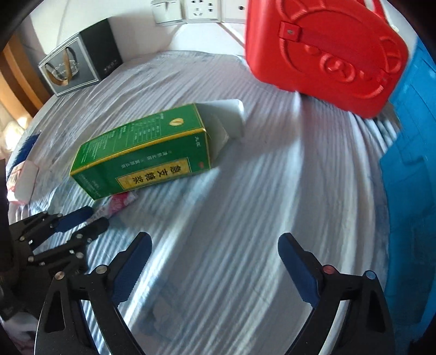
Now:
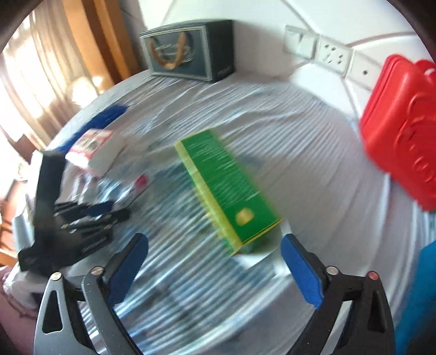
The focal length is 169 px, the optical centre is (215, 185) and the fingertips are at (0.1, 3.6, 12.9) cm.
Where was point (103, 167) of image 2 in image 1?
[27, 194]
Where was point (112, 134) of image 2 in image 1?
[25, 163]
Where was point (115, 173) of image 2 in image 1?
[36, 195]
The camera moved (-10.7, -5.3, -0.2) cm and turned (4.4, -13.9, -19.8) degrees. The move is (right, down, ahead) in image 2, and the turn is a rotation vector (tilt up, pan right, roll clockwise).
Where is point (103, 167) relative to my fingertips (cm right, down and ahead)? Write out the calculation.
Same point in image 1: (27, 194)
Lens distortion: too large to triangulate
Estimated depth ≈ 25.3 cm
Right of the camera ≈ -19.9 cm
Down from the camera ≈ -3.1 cm
Offset = (right, down, depth) - fingertips = (-19.9, -3.1, 25.3) - (0.1, 3.6, 12.9) = (-20.0, -6.7, 12.4) cm
Would closing now pinch that exact spot? no
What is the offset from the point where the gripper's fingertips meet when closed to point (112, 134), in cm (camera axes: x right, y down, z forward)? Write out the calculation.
Same point in image 1: (25, 163)
Lens distortion: too large to triangulate
Estimated depth ≈ 25.0 cm
Right of the camera ≈ -18.3 cm
Down from the camera ≈ -9.0 cm
Offset = (right, down, depth) - fingertips = (-18.3, -9.0, 25.0) - (0.1, 3.6, 12.9) = (-18.4, -12.6, 12.1) cm
Would closing now pinch that exact spot? no
